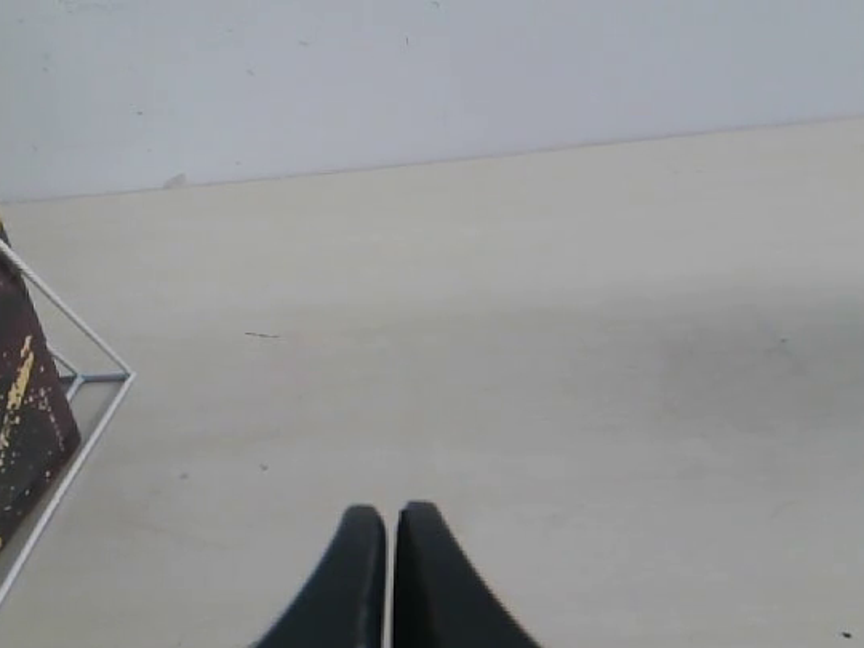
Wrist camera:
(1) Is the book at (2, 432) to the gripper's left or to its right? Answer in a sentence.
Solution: Relative to my fingers, the book at (2, 432) is on my left.
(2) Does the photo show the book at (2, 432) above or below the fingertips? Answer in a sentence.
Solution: The book at (2, 432) appears above the fingertips in the photo.
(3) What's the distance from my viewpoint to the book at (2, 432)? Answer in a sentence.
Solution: The distance from the camera to the book at (2, 432) is 342mm.
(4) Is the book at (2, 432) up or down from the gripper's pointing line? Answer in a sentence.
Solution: In the tool frame, the vertical direction toward the book at (2, 432) is down.
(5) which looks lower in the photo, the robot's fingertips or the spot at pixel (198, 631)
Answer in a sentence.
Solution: The spot at pixel (198, 631) is lower in the photo.
